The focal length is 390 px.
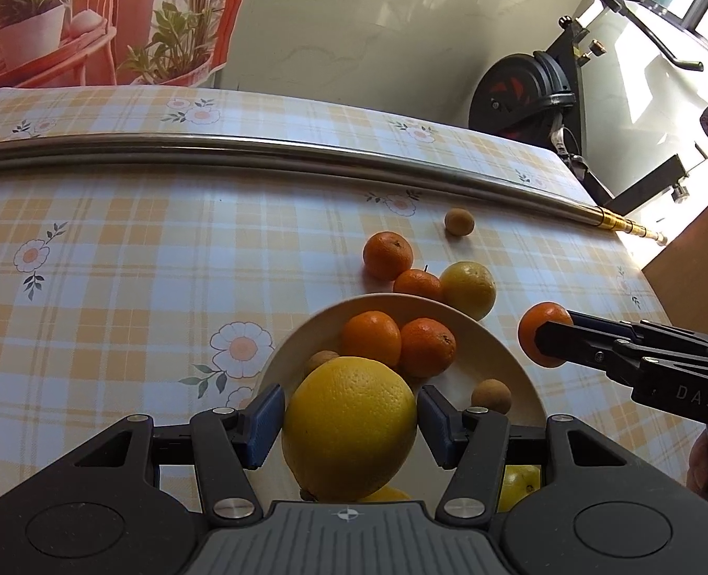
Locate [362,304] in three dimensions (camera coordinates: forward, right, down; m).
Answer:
(0.247, 0.005, 0.011)

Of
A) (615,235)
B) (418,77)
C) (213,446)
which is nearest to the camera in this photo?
(213,446)

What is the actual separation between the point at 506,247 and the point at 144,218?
0.340 metres

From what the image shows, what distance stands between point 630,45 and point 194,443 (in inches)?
63.48

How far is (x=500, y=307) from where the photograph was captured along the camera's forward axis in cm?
32.8

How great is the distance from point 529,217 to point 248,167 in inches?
12.81

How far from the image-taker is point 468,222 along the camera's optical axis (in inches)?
13.96

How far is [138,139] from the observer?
0.279m

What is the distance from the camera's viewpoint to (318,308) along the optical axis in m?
0.269

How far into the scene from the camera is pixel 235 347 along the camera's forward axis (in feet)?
0.760

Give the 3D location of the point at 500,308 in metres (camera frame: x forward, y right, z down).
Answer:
(0.327, 0.128, 0.017)

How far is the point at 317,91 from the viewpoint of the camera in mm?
1374

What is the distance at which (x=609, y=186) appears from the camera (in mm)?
1100

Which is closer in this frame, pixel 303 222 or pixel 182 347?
pixel 182 347

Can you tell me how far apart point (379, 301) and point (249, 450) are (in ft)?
0.568

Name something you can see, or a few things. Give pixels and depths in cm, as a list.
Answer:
- lemon (349, 427): 12.3 cm

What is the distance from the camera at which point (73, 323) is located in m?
0.201

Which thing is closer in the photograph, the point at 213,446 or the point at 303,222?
the point at 213,446
